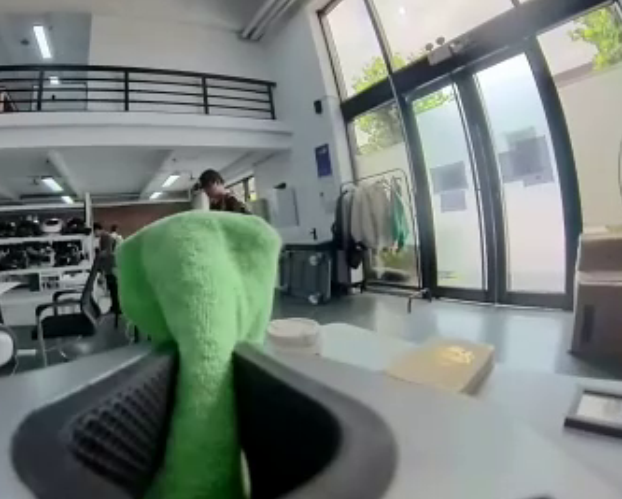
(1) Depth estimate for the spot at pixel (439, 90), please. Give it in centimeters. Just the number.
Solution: 302.3
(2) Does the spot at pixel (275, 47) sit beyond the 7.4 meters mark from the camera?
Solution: no
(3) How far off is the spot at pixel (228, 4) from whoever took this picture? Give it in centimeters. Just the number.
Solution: 402.1
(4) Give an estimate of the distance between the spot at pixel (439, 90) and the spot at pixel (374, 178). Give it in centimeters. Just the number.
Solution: 129.0
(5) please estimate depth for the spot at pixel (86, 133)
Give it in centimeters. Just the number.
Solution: 258.8
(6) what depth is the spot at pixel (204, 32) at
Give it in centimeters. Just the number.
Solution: 393.5
